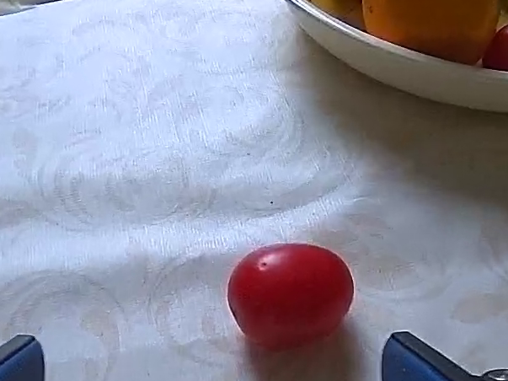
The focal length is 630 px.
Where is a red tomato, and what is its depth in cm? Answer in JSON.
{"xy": [290, 295], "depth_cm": 16.1}
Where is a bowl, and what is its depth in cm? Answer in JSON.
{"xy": [448, 81], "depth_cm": 20.5}
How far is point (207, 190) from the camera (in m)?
0.215
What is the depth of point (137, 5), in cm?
30.1
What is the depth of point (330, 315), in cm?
16.5
